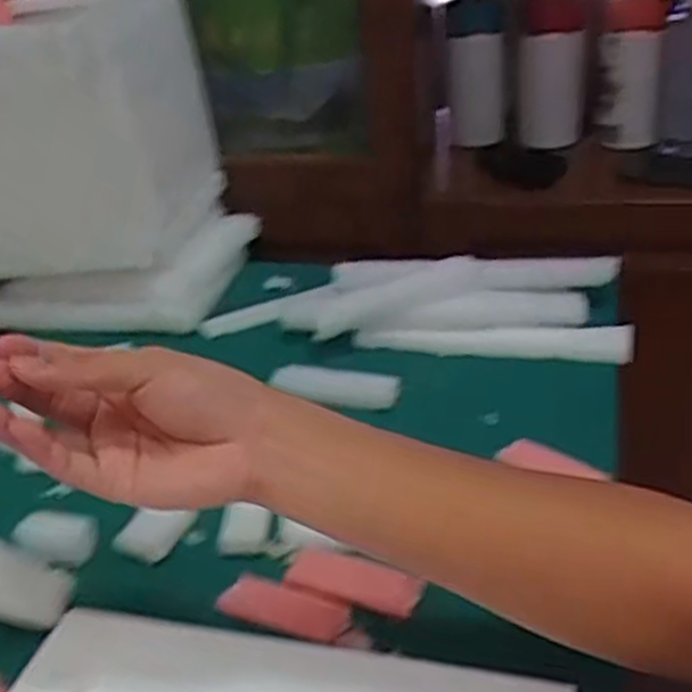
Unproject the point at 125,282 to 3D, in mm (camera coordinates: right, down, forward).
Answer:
(-206, -59, 814)

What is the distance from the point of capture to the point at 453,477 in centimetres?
40.2

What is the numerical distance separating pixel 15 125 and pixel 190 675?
1.693 feet

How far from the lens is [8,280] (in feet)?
2.688

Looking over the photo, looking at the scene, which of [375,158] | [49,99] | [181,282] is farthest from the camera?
[375,158]

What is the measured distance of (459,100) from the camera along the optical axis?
1087 mm

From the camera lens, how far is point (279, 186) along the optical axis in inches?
37.63

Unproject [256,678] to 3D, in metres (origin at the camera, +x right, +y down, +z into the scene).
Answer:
(-0.048, 0.180, 0.469)

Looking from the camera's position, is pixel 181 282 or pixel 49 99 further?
pixel 181 282

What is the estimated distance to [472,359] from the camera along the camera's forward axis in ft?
2.469

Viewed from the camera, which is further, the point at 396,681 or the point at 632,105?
the point at 632,105

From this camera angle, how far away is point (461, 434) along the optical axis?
75.5 centimetres

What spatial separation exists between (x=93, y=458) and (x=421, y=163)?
0.611m

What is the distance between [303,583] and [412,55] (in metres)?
0.696

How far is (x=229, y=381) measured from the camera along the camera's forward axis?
395mm

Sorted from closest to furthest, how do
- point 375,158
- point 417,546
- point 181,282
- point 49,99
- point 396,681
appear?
1. point 417,546
2. point 396,681
3. point 49,99
4. point 181,282
5. point 375,158

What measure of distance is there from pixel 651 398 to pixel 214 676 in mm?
661

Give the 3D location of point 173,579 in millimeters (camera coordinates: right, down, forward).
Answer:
(-112, 152, 567)

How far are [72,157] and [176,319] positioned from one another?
0.176 m

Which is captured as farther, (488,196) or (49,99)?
(488,196)

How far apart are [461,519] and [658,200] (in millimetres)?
595

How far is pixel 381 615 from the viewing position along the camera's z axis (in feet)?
1.667

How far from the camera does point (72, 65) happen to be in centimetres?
74.7
